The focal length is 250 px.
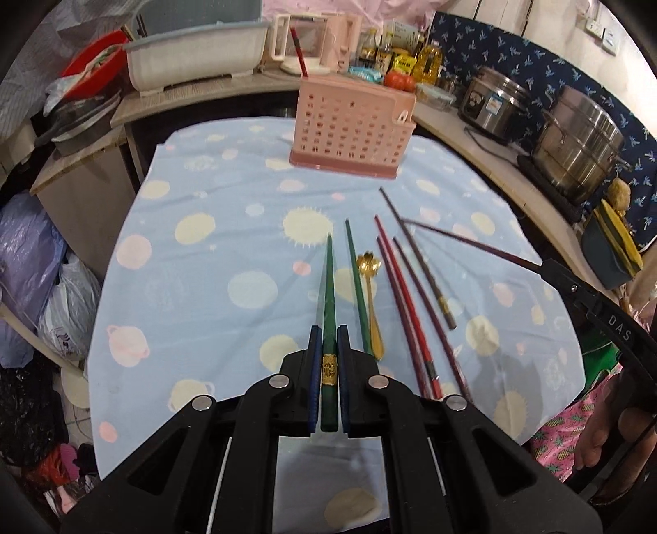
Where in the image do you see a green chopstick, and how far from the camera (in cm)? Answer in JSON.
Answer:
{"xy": [356, 284], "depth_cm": 26.4}

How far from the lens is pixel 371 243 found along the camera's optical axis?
307mm

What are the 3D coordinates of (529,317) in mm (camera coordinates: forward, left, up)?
(282, -296, -76)

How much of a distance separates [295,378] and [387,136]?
0.377 metres

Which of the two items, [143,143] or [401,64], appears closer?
[143,143]

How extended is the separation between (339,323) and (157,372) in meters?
0.178

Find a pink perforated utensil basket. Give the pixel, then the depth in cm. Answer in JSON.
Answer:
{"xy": [353, 123], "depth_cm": 33.0}

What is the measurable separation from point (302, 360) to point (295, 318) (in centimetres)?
14.6

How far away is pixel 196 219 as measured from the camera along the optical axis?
0.920 feet

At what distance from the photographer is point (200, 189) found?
313 mm

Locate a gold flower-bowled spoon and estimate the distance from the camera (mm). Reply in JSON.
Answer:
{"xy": [372, 300], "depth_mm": 259}

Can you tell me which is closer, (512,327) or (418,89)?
(512,327)

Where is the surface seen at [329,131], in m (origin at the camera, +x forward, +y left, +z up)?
(0.341, -0.001, 0.203)

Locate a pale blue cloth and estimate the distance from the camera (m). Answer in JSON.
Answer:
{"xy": [197, 288], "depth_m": 0.228}

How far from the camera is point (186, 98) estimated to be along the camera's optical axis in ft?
1.367

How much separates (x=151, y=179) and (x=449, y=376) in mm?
483

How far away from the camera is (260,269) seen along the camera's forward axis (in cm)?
25.6

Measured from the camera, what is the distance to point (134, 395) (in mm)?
150

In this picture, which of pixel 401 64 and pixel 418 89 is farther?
pixel 401 64

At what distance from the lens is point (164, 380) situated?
0.549 ft

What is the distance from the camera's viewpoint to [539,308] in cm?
29.9
